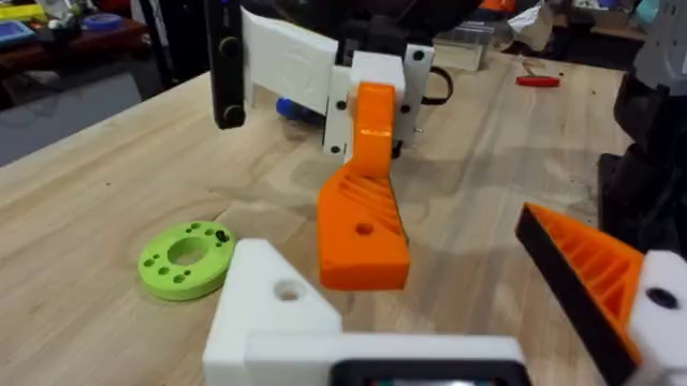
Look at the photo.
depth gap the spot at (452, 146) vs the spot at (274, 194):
9 centimeters
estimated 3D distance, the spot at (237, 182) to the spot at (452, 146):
30 centimeters
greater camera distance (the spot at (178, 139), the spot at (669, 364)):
the spot at (178, 139)
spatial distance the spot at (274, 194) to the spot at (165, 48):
257 centimeters
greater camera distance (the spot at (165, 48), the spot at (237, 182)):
the spot at (165, 48)
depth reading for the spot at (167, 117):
63 centimeters
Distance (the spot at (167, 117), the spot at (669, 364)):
67 centimeters
